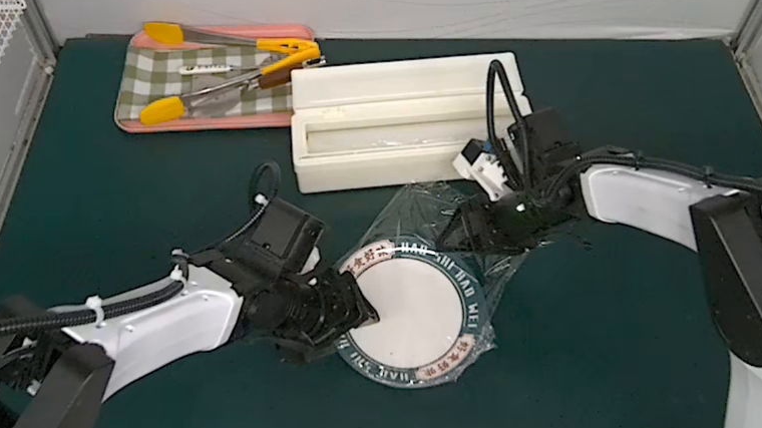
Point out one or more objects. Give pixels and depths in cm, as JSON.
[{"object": "yellow handled tongs", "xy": [276, 60], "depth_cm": 116.7}, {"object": "pink tray checkered cloth", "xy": [210, 80], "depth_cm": 117.3}]
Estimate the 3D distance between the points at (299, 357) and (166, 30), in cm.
64.9
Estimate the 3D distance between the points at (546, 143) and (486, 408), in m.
0.320
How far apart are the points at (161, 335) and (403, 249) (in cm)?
47.5
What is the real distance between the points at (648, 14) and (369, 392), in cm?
77.8
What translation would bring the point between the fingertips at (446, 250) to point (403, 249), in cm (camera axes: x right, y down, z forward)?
-5.6, 0.0, 0.8
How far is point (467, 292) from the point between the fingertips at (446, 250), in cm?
6.1
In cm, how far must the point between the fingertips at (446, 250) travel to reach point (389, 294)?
9.9
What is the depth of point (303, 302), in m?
0.766
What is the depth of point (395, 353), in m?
0.875
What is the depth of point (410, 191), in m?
1.035
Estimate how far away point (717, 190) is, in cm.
58.8
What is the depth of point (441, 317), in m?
0.909
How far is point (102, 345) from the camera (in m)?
0.486
